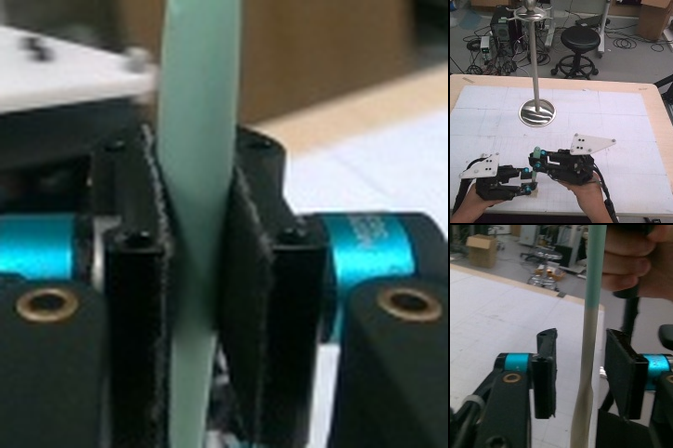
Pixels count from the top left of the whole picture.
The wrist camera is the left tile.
Q1. what's the real distance the spot at [372, 115] to the spot at [318, 18]
Answer in cm. Digits only.
A1. 149.4

Q2. Find the real distance, not the image one, between the spot at [358, 11] and the spot at [446, 35]. Answer in cm. Digits only.
A2. 40.9

Q3. How far back from the lens is the spot at [446, 35] (cm)? Digits only.
A3. 233.2

Q4. What is the direct line distance between the spot at [69, 163] and the spot at [301, 345] (cm)? Digits only.
A4. 11.9

Q5. is the spot at [301, 345] nearer to camera compared to the spot at [358, 11]
Return a boolean.
A5. True

